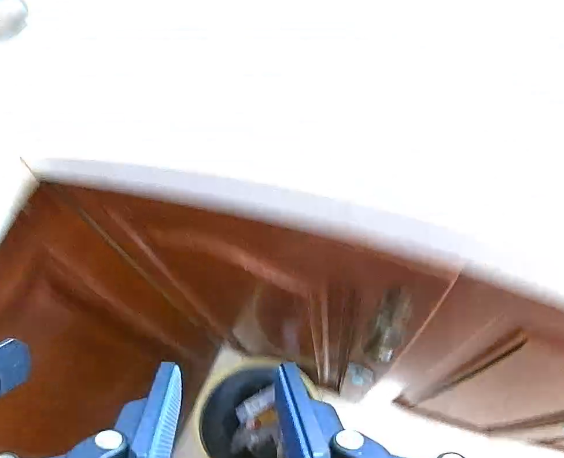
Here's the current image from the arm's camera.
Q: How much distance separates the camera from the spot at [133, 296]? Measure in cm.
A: About 47 centimeters from the camera.
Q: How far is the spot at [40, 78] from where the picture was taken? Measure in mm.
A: Estimated at 342 millimeters.
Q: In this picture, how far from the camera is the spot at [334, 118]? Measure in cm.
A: The spot at [334, 118] sits about 19 centimeters away.
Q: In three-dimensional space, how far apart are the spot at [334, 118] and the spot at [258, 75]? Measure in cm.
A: My estimate is 7 centimeters.
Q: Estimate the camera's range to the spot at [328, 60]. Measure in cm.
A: It's roughly 23 centimeters from the lens.
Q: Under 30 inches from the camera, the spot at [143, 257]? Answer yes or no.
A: yes
